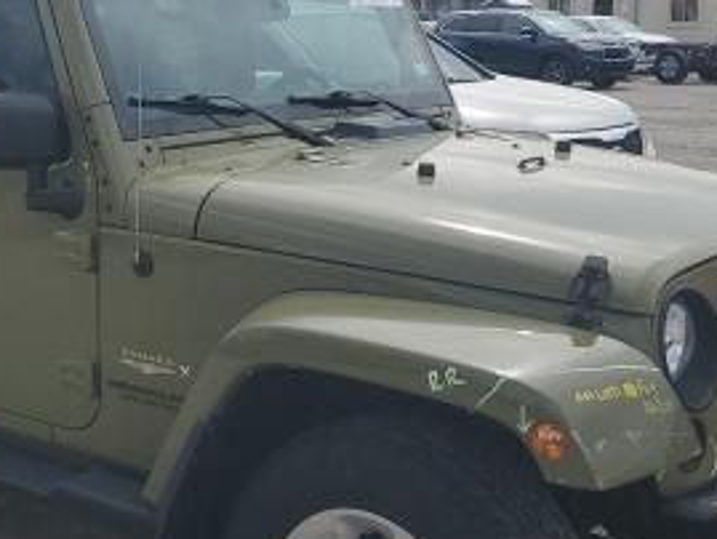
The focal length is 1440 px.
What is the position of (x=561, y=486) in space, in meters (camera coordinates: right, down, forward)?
(0.41, 0.45, 3.00)

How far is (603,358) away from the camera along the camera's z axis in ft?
9.72

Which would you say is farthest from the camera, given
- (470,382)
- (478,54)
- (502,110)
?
(478,54)

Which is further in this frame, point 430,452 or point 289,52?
point 289,52

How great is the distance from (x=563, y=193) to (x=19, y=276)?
147 centimetres

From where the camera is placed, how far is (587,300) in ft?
10.1

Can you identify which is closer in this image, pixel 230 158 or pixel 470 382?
pixel 470 382

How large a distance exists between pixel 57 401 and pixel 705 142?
14790mm

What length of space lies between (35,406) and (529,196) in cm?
148

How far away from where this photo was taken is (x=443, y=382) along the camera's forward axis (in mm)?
2905

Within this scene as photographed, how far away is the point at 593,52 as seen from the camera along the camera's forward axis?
26990 millimetres

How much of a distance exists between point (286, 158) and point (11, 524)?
1868mm

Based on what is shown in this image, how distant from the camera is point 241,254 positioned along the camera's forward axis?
348cm

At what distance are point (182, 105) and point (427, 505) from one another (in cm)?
140

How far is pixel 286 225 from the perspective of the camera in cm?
343

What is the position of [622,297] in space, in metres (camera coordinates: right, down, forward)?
(0.55, 0.06, 3.10)

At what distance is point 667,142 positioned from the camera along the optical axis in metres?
17.8

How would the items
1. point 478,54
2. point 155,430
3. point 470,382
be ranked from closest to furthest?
point 470,382 < point 155,430 < point 478,54

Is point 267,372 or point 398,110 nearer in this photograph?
point 267,372

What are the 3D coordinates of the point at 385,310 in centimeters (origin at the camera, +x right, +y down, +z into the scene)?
(6, 9, 320)

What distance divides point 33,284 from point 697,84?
93.3 ft

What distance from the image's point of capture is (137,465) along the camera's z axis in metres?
3.78

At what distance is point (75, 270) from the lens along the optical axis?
12.4 ft
